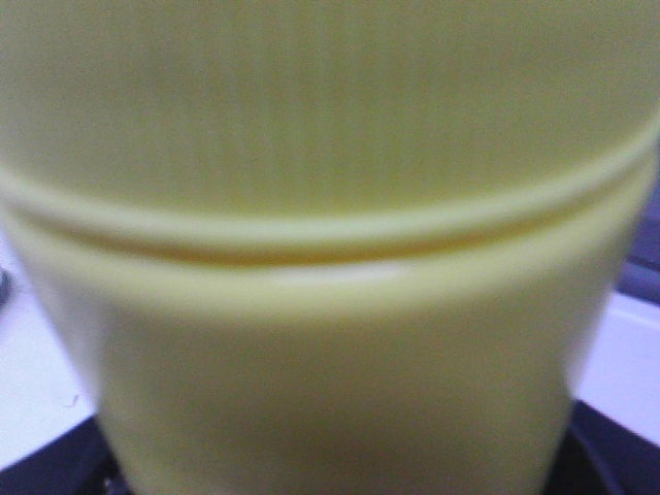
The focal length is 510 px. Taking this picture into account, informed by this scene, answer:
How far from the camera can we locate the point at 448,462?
6.9cm

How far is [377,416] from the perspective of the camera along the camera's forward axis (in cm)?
10.9

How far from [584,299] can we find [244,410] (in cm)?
20.0

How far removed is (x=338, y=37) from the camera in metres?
0.128

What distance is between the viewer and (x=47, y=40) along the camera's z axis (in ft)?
0.424

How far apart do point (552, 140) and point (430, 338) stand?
0.101 metres

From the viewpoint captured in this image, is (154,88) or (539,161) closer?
(154,88)

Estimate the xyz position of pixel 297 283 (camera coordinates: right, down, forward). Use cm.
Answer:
(-0.8, 1.2, 13.2)

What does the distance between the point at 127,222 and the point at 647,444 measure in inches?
5.59

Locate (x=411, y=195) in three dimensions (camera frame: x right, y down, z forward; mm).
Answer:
(27, -13, 158)

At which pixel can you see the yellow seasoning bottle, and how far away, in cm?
[320,258], 14.6 cm

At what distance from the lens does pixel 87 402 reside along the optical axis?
231mm

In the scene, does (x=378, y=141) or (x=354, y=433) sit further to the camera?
(x=378, y=141)

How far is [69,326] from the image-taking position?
5.72 inches

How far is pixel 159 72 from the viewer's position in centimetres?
13.3

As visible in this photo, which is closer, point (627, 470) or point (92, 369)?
point (627, 470)

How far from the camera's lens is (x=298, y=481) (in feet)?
0.311

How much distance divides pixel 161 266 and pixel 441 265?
0.280 feet
